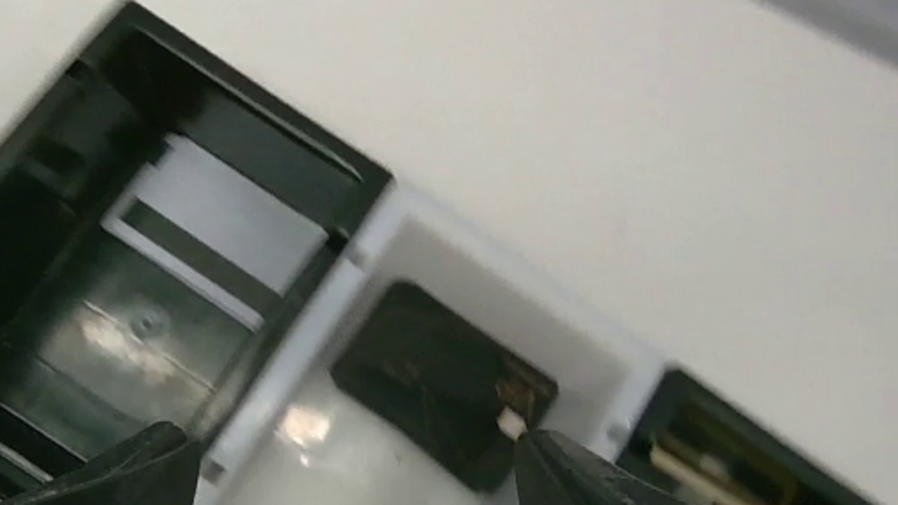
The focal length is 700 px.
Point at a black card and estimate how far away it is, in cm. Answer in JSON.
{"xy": [434, 379], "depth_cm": 31.2}
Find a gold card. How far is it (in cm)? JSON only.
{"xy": [728, 500], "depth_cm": 26.9}
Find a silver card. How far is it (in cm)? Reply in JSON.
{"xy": [221, 226], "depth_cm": 31.8}
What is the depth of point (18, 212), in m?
0.253
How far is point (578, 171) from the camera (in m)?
0.352
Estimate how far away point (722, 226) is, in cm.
35.9
